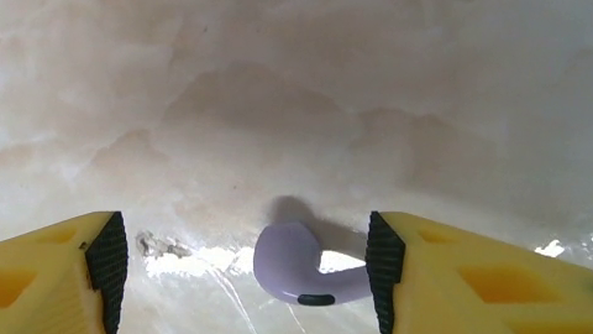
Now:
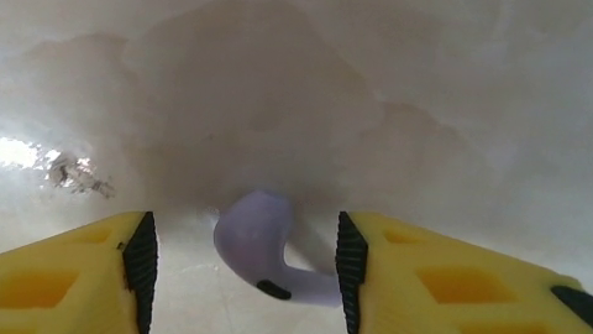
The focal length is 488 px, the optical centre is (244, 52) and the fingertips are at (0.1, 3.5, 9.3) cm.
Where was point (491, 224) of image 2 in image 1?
[514, 199]
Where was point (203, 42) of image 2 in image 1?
[200, 113]
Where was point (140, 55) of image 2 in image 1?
[162, 138]
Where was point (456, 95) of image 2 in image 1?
[419, 86]
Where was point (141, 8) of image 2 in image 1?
[150, 103]
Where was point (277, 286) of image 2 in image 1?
[317, 296]
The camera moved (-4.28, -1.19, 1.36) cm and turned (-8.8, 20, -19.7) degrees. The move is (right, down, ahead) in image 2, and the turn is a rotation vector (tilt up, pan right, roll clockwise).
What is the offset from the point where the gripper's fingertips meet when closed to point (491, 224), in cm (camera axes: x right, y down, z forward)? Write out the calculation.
In image 1: (514, 199)
Lens distortion: small
With the camera's turn undone = (514, 199) rotated by (8.8, -20, 19.7) degrees = (275, 154)
Disparity in x = 275 - 491 = -216 px
Pixels from centre = 275 - 244 = 31 px
Depth = (focal length · move right - pixels from centre · move ahead) / disparity = (488 · (-4.28) - 31 · 1.36) / (-216) = (-2088.64 - 42.16) / (-216) = -2130.8 / (-216) = 9.9 cm
Right of the camera = (x - centre x) · depth / focal length = (491 - 244) · 9.9 / 488 = 5.0 cm
Down from the camera = (y - centre y) · depth / focal length = (224 - 52) · 9.9 / 488 = 3.5 cm
From the fingertips = (right, down, depth) - fingertips = (5.0, 3.5, 9.9) - (0.1, 3.5, 9.3) = (4.9, 0.0, 0.6) cm
Between the fingers? maybe
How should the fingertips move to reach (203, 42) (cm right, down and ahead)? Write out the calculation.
In image 1: (200, 113)
Lens distortion: small
With the camera's turn undone = (200, 113) rotated by (8.8, -20, 19.7) degrees = (12, -11)
Disparity in x = 12 - 203 = -191 px
Pixels from centre = 12 - 244 = -232 px
Depth = (focal length · move right - pixels from centre · move ahead) / disparity = (488 · (-4.28) - (-232) · 1.36) / (-191) = (-2088.64 - (-315.52)) / (-191) = -1773.12 / (-191) = 9.3 cm
Right of the camera = (x - centre x) · depth / focal length = (203 - 244) · 9.3 / 488 = -0.8 cm
Down from the camera = (y - centre y) · depth / focal length = (42 - 52) · 9.3 / 488 = -0.2 cm
From the fingertips = (right, down, depth) - fingertips = (-0.8, -0.2, 9.3) - (0.1, 3.5, 9.3) = (-0.9, -3.7, 0.0) cm
Between the fingers? no
